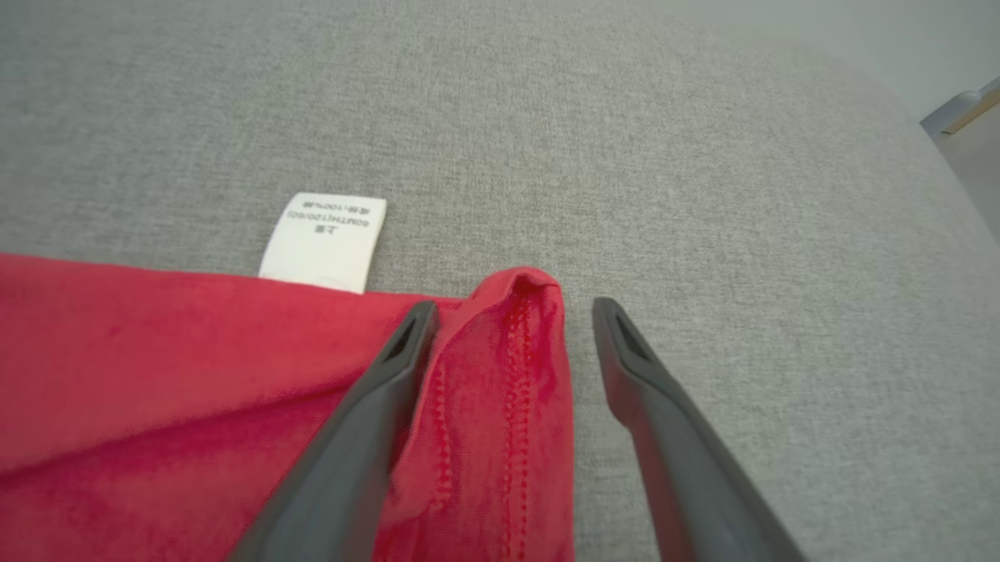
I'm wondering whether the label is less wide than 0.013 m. nope
